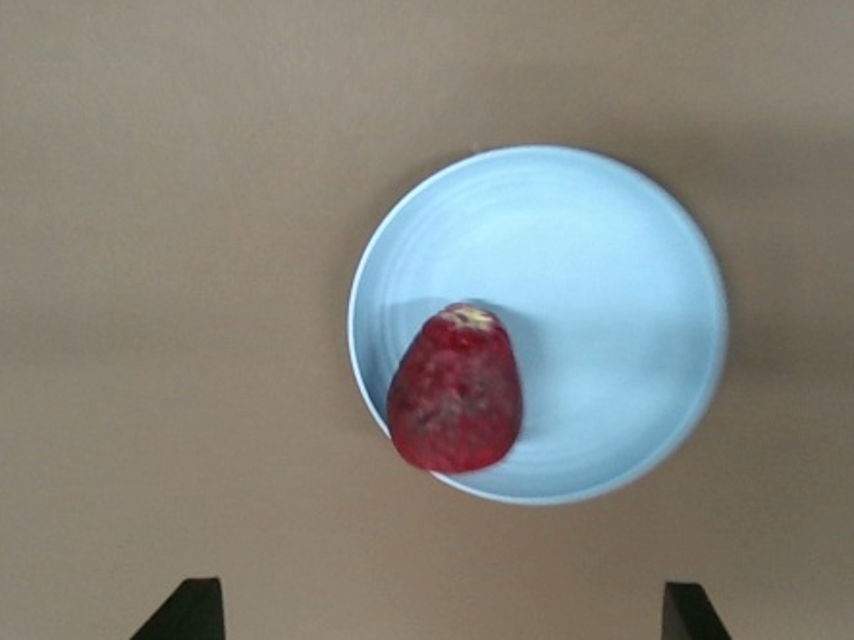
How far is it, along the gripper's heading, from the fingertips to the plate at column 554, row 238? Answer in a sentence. Only counting the approach direction, the plate at column 554, row 238 is forward of the fingertip plane by 0.242m.
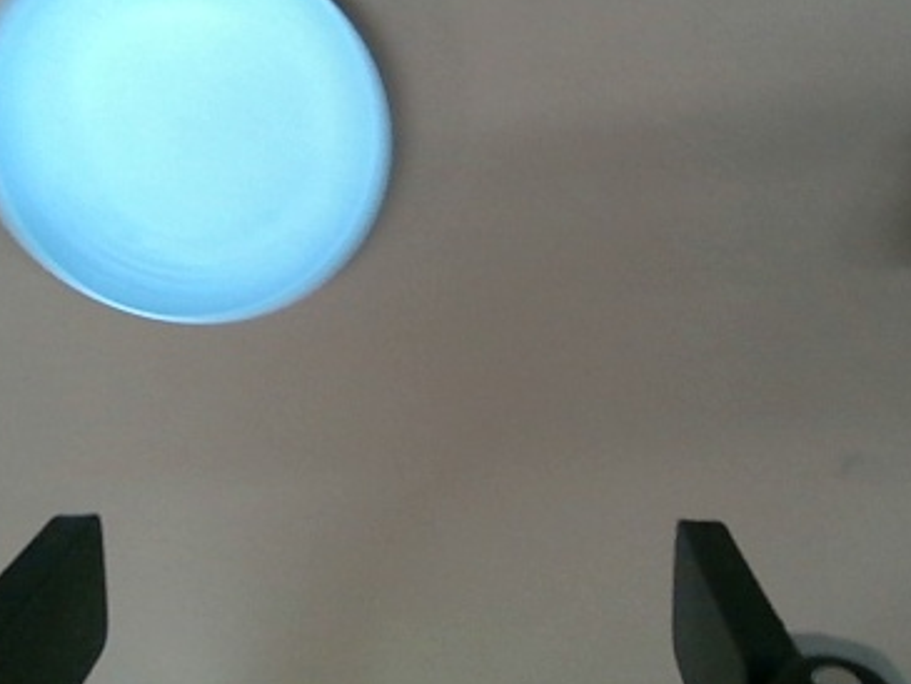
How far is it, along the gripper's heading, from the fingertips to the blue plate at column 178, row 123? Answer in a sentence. Only counting the approach direction, the blue plate at column 178, row 123 is forward of the fingertip plane by 0.332m.
